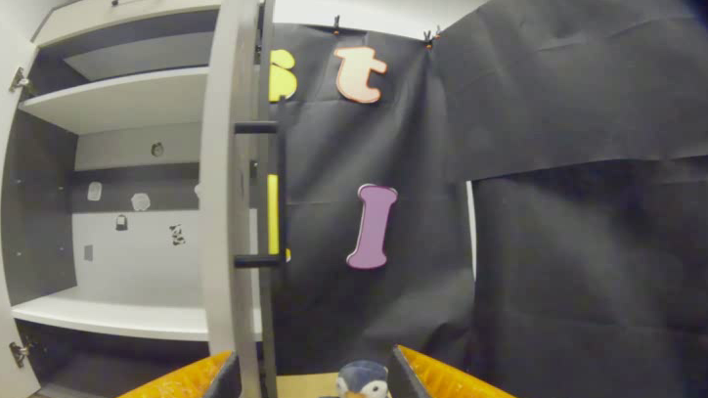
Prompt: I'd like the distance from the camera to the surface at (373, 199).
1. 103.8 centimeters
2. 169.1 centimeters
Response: 1.

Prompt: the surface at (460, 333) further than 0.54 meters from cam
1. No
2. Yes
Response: 2.

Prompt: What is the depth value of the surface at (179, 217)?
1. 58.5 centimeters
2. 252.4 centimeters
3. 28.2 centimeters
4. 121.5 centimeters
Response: 1.

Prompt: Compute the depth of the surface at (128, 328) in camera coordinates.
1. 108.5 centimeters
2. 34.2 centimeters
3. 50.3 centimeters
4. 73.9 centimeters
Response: 2.

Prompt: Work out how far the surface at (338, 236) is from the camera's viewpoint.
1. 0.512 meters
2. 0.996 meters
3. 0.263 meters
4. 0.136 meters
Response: 2.

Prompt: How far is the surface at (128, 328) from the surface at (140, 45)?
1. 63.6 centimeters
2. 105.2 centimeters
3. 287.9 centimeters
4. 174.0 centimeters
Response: 1.

